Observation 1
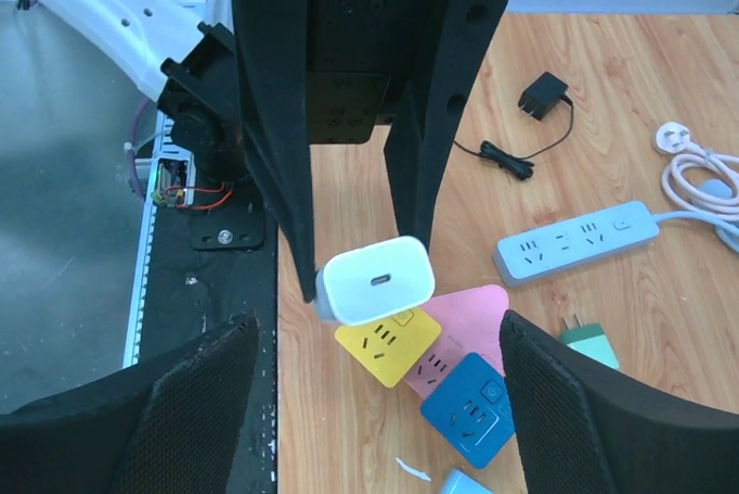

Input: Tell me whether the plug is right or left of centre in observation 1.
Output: right
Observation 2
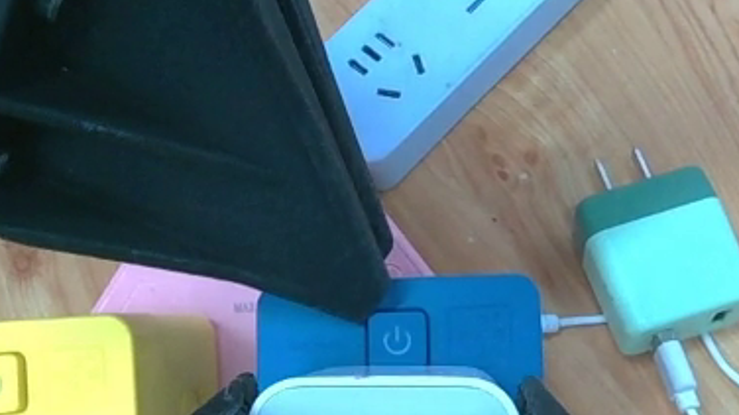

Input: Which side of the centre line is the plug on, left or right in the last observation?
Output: right
